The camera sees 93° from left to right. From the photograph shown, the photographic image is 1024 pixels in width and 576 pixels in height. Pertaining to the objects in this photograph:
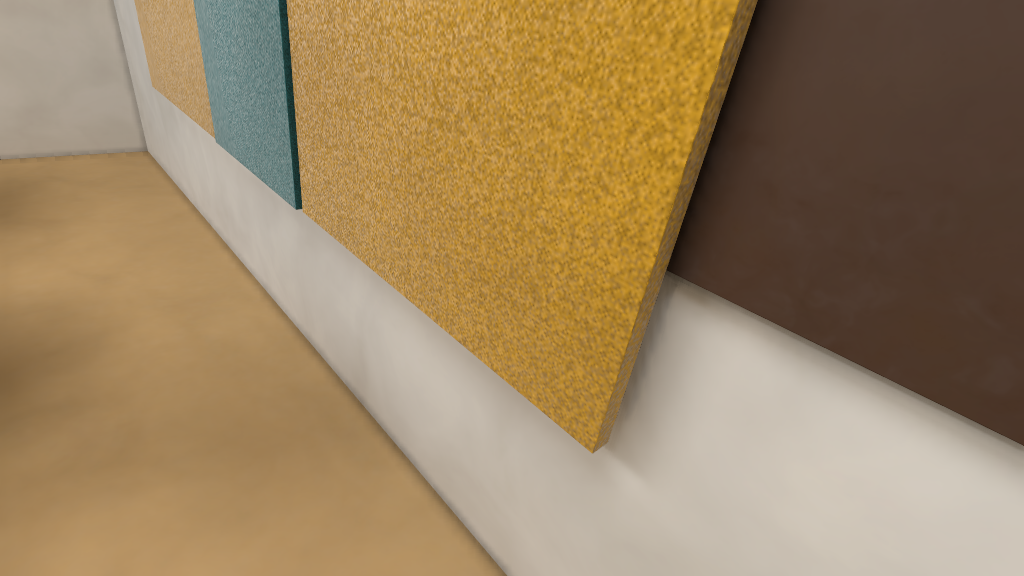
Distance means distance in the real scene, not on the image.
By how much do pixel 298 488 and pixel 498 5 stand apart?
4.225ft

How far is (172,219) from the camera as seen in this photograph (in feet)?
8.478

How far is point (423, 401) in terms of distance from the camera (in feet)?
4.260

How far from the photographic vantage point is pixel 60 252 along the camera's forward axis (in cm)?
216.3

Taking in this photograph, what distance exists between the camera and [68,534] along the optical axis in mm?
1145

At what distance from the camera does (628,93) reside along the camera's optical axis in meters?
0.543

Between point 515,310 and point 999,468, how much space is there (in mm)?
576

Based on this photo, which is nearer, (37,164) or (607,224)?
(607,224)

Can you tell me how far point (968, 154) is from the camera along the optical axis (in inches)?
15.74

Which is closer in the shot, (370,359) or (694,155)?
(694,155)

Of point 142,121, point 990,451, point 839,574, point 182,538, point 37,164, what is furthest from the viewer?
point 142,121

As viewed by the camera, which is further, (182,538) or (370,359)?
(370,359)

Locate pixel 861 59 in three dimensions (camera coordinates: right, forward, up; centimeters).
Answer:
(31.4, 43.4, 20.5)

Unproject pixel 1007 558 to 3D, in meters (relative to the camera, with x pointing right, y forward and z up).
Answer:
(0.485, 0.474, -0.265)

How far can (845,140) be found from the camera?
458 millimetres

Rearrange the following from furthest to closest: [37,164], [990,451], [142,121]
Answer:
[142,121] > [37,164] > [990,451]

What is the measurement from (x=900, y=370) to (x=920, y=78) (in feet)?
0.877

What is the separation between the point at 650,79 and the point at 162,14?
7.225 feet

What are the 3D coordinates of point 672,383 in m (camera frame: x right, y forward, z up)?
(0.234, 0.706, -0.139)

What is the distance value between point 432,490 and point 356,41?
1.150 m

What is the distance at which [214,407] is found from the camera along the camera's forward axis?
5.031 ft

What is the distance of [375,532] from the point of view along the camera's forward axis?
1.256 meters

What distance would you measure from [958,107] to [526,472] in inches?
35.43
